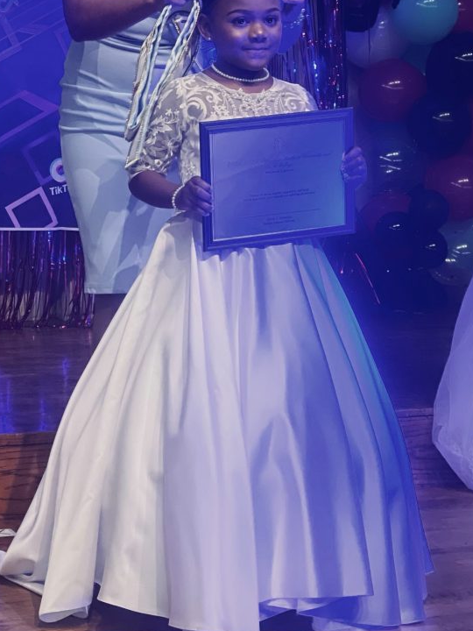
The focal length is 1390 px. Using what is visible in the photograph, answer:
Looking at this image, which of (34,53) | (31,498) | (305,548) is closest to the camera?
(305,548)

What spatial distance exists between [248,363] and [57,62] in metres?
3.57

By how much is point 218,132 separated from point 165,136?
24 cm

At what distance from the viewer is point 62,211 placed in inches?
241

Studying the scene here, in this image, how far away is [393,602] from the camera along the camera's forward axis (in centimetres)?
282

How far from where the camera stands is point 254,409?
2.80 metres

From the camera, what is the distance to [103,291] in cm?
318

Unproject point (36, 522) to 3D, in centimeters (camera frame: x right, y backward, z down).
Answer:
(-44, -304, 45)

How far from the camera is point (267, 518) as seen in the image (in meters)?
2.76

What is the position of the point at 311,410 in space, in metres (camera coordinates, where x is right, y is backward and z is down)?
(0.15, -2.82, 0.19)

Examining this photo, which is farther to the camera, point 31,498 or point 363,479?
point 31,498

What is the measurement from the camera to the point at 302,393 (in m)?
2.83

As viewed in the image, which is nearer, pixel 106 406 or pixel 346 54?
pixel 106 406

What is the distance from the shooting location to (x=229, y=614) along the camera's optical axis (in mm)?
2663

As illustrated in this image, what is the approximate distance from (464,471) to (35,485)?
4.09ft

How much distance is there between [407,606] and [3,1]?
3.93 metres

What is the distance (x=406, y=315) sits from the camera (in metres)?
6.54

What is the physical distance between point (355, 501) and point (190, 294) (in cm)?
53

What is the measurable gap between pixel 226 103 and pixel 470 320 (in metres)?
1.55

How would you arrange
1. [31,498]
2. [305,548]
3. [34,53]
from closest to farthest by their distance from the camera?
[305,548], [31,498], [34,53]

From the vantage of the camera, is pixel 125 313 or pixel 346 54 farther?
pixel 346 54

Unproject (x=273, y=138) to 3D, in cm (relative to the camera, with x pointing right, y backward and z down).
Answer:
(8, -279, -36)

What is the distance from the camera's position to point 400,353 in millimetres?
5342
